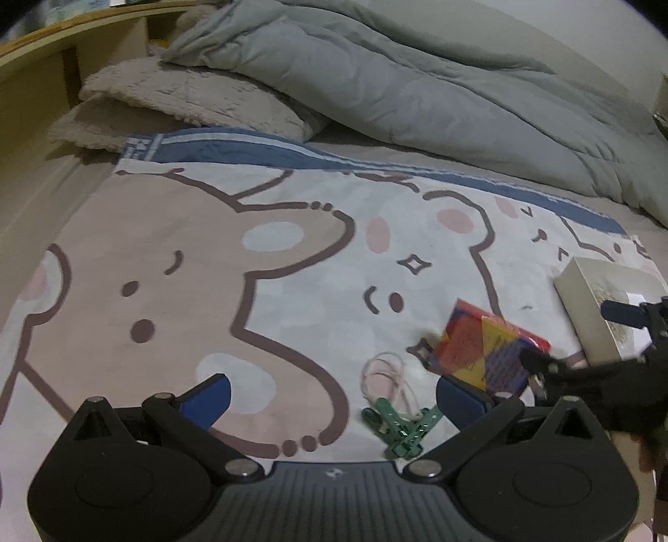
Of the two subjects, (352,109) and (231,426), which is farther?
(352,109)

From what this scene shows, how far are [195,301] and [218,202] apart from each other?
5.76 inches

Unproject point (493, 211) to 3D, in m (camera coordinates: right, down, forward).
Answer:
(0.220, -0.128, 0.376)

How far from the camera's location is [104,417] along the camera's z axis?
0.227ft

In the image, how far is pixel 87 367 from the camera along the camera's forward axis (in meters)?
0.195

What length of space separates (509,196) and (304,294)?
0.358m

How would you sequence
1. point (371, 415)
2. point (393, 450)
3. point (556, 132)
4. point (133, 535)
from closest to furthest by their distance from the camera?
point (133, 535), point (393, 450), point (371, 415), point (556, 132)

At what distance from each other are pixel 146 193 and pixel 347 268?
276 mm

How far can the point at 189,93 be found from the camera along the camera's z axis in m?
0.355

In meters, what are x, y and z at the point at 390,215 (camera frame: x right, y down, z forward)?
(0.068, -0.106, 0.355)

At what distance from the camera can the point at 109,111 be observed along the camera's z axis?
1.198 ft

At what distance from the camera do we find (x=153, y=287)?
0.864 ft

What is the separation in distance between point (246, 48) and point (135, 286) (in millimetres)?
389

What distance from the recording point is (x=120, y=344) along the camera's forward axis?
219 mm

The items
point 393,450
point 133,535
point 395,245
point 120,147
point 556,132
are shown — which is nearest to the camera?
point 133,535

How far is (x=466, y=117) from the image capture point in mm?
483

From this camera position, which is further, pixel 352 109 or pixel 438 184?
pixel 352 109

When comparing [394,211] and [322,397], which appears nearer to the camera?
[322,397]

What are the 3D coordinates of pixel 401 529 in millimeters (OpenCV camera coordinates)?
(12, 39, 43)

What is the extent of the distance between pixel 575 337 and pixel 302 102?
1.776 ft

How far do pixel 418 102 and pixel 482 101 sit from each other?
0.162 metres

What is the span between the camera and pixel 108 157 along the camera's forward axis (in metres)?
0.415

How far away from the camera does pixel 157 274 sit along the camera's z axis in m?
0.274
